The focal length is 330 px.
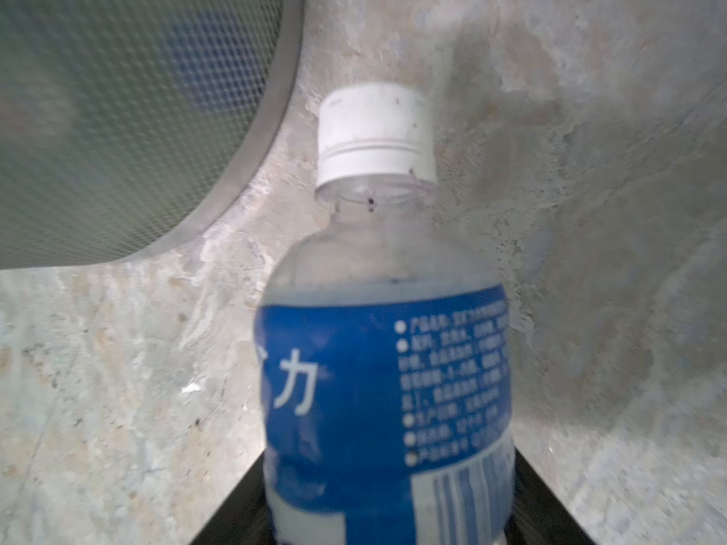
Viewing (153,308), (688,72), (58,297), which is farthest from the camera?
(58,297)

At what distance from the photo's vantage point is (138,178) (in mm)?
118

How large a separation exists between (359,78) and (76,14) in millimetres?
92

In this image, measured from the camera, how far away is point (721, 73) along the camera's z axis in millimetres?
101

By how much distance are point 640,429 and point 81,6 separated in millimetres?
199

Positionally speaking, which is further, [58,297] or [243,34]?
[58,297]

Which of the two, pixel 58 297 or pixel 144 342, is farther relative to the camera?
pixel 58 297

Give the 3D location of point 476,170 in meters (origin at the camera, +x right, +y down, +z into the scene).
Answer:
(0.045, -0.038, 0.128)

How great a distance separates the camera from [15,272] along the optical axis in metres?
0.214

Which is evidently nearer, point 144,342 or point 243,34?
point 243,34

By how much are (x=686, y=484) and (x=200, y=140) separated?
0.205 metres

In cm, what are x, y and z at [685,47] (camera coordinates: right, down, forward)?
(11.1, -7.3, 10.4)

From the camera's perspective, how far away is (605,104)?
0.113 meters

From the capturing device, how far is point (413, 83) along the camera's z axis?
13.5 centimetres

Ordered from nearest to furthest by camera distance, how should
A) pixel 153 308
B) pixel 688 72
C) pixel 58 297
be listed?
pixel 688 72 < pixel 153 308 < pixel 58 297

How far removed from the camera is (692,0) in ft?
0.340

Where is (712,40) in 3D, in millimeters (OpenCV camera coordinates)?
(119, -74, 102)

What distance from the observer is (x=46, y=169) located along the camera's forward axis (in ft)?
0.322

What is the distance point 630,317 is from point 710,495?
0.199 ft

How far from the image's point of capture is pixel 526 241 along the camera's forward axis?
122mm

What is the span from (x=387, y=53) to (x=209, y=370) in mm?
159

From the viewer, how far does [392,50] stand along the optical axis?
0.452 feet
